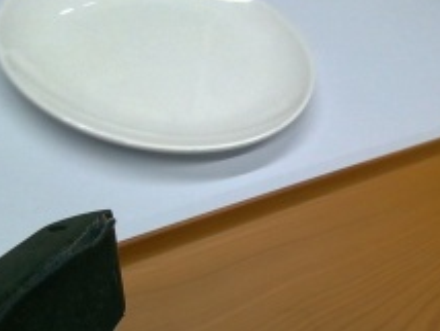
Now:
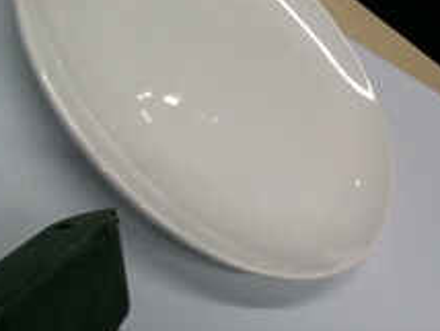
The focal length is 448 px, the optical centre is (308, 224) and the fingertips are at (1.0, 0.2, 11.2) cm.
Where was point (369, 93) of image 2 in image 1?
out of view
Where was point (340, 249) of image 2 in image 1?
[293, 102]
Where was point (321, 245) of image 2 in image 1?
[279, 107]
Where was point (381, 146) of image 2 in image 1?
[279, 25]
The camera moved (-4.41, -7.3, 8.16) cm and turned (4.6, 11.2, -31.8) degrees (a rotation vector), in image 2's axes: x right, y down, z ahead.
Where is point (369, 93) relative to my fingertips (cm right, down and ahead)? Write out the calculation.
Same point in image 1: out of view, so can't triangulate
Depth ≈ 27.7 cm
Right of the camera = (x - centre x) × depth / focal length = (369 - 308) × 27.7 / 448 = 3.8 cm
Down from the camera = (y - centre y) × depth / focal length = (93 - 224) × 27.7 / 448 = -8.1 cm
Offset = (right, down, depth) - fingertips = (3.8, -8.1, 27.7) - (1.0, 0.2, 11.2) = (2.8, -8.3, 16.5) cm
Would the fingertips close on that exact spot? no
